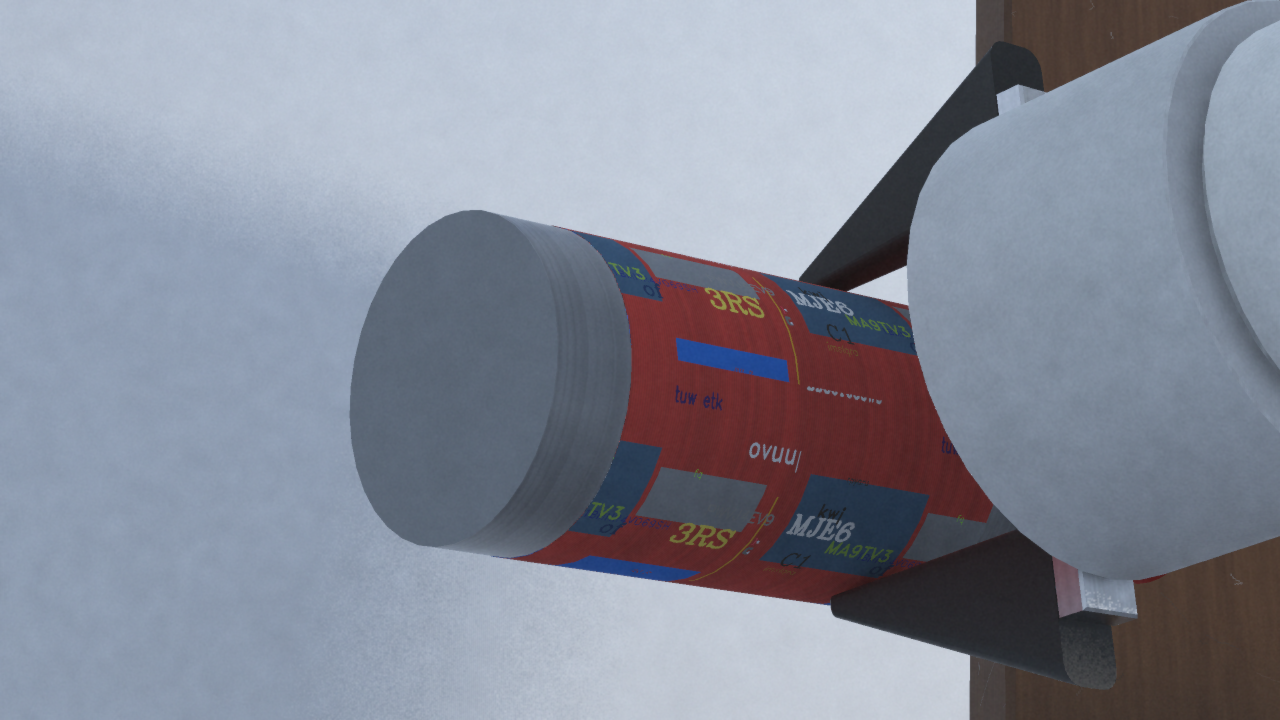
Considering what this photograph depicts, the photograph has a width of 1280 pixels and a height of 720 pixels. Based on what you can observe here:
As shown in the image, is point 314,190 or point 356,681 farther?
point 314,190

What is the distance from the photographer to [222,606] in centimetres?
170.9

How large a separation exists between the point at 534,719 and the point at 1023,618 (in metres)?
1.173

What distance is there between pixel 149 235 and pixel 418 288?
134.8 cm

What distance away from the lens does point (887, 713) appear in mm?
1798

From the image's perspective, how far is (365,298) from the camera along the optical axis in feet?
6.268

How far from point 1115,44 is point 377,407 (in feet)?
1.967

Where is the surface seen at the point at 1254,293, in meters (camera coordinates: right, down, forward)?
(0.088, -0.010, 0.500)

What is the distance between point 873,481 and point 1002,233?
0.067 meters

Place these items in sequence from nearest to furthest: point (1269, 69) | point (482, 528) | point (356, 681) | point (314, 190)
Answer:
point (1269, 69) → point (482, 528) → point (356, 681) → point (314, 190)

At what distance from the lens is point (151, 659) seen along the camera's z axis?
1670 mm

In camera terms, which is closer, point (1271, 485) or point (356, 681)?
point (1271, 485)

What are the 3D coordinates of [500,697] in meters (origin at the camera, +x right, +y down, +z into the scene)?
(-0.069, 0.167, 1.722)

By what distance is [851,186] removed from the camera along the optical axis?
83.69 inches

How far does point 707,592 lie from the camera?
71.78 inches

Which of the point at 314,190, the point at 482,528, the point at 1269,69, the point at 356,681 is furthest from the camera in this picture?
the point at 314,190

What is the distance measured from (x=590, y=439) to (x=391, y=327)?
48 millimetres

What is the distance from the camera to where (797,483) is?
1.870 ft

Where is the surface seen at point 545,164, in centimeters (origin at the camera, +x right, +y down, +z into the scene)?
(-5.6, -11.5, 204.8)

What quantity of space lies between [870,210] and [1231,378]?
0.114 meters

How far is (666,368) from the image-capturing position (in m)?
0.550

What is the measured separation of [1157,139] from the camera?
50.8cm

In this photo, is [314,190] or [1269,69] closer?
[1269,69]
